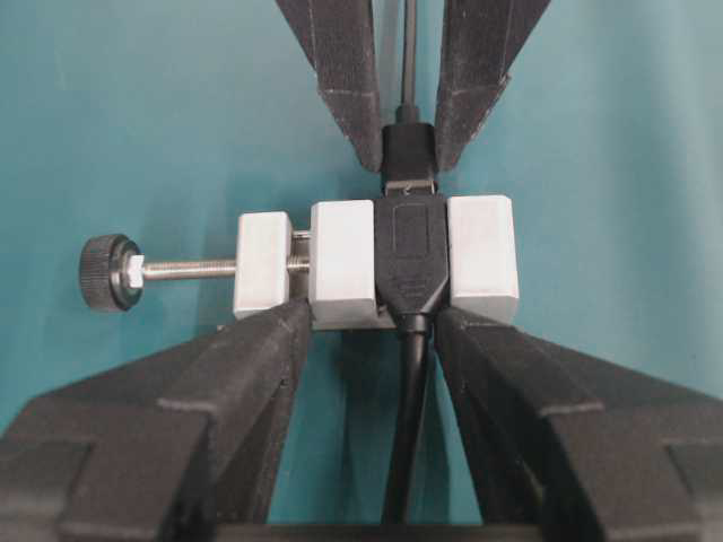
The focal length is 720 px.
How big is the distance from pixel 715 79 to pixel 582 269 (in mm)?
73

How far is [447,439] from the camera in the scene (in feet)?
0.562

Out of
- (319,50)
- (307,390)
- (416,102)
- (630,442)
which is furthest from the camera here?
(416,102)

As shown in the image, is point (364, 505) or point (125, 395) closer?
point (125, 395)

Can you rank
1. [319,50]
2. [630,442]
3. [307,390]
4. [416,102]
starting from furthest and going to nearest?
[416,102] → [307,390] → [319,50] → [630,442]

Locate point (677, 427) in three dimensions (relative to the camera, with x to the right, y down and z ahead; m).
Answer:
(0.040, 0.019, 0.086)

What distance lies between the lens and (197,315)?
0.619ft

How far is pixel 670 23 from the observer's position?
21.3 cm

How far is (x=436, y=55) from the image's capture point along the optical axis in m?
0.216

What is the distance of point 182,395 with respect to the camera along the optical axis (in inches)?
3.81

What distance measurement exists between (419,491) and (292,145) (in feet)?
0.333

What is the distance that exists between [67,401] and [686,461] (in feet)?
0.252

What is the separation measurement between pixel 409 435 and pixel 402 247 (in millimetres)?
43

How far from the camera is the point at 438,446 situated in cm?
17.1

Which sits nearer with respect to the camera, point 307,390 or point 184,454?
point 184,454

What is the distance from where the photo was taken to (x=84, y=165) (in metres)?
0.210

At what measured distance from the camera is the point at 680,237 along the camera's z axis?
0.612 ft

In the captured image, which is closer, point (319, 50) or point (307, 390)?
point (319, 50)

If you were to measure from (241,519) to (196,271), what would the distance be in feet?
0.237

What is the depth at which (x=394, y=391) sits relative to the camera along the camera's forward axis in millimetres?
177

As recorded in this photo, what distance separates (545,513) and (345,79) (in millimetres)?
99

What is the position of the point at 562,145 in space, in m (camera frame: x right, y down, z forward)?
(0.059, -0.034, 0.200)

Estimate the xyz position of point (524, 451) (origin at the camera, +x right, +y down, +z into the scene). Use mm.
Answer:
(23, 25, 96)
